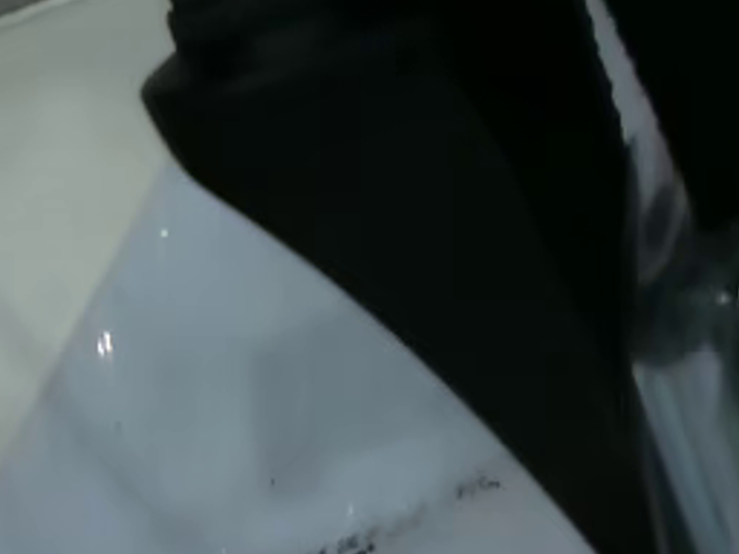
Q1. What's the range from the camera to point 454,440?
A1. 306 millimeters

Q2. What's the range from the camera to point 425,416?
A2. 309 millimeters

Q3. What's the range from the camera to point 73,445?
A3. 324 millimeters

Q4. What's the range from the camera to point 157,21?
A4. 353 millimeters

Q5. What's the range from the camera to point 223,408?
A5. 319 millimeters

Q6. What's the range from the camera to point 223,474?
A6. 315 millimeters

